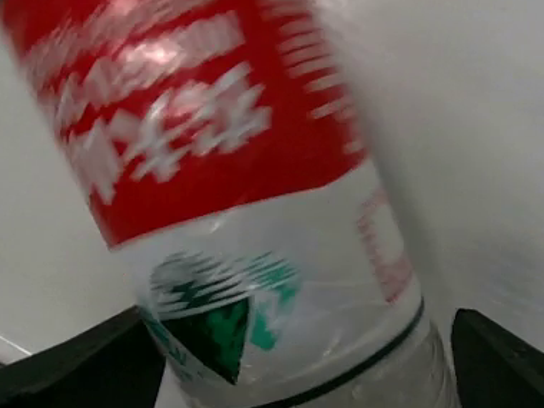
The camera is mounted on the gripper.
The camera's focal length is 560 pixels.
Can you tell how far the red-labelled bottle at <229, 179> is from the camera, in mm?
103 mm
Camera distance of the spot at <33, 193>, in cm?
16.6 cm
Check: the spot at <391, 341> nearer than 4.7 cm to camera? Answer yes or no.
No
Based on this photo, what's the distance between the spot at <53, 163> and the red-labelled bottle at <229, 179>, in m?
0.081 m
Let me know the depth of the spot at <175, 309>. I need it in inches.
4.3 in
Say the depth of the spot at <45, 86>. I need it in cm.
11.0 cm
